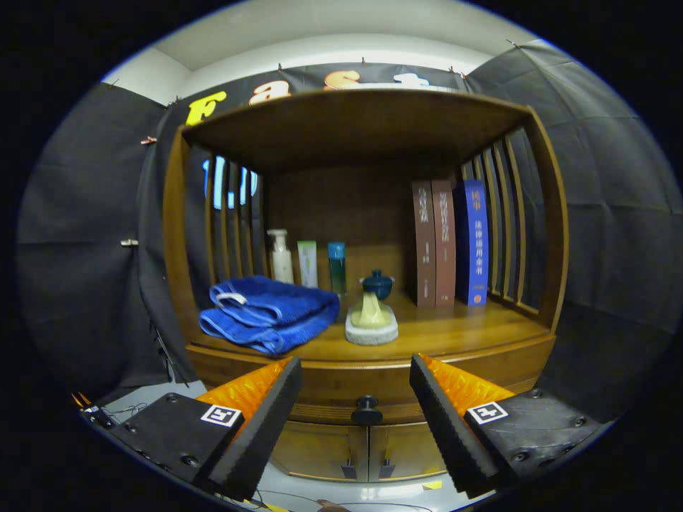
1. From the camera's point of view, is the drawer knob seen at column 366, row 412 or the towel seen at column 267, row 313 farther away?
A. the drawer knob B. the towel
B
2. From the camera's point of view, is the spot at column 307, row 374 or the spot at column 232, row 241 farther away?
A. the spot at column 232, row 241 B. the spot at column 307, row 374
A
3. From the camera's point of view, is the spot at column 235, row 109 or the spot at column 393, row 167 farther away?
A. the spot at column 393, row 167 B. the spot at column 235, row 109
A
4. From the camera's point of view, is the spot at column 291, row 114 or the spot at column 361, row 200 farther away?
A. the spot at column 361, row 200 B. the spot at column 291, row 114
A
